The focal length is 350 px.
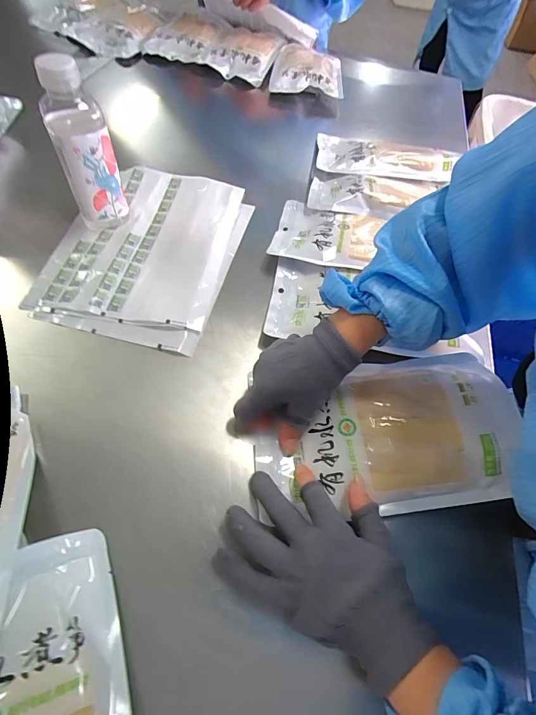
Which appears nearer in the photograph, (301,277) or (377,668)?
(377,668)

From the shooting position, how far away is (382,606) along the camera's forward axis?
0.821ft

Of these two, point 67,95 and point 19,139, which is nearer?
point 67,95

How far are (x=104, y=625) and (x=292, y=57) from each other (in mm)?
1108

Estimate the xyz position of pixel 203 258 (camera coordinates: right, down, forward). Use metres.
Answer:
(-0.087, -0.132, 0.474)

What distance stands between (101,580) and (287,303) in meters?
0.33

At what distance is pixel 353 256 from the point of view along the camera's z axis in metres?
0.48

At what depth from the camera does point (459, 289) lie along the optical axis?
0.31m

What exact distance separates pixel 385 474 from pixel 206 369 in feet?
0.69

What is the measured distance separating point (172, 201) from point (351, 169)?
0.31m

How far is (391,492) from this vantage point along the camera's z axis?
0.32 metres

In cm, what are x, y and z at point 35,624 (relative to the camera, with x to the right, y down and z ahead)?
(-15.6, 17.9, 23.7)

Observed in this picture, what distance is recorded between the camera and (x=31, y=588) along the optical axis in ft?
0.83

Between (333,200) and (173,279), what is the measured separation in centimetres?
27.9

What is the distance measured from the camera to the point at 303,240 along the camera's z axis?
492 millimetres

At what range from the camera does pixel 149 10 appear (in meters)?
0.86

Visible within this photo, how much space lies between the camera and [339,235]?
49.0 cm

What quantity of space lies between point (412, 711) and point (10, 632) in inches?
10.27

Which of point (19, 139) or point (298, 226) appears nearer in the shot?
point (298, 226)

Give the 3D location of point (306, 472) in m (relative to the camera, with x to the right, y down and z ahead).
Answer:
(0.037, 0.110, 0.337)

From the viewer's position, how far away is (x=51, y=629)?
0.776ft

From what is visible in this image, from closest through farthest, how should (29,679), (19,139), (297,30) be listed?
(29,679) → (19,139) → (297,30)

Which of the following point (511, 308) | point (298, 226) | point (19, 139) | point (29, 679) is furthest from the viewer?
point (19, 139)
